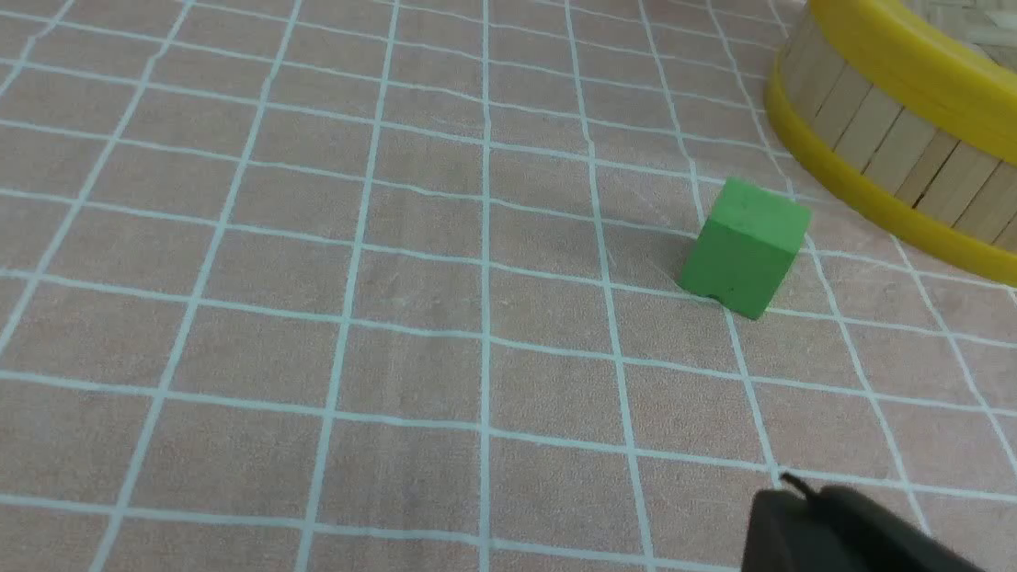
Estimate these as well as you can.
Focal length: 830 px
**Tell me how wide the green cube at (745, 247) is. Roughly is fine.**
0.04 m

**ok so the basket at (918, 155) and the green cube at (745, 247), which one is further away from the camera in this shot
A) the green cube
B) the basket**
B

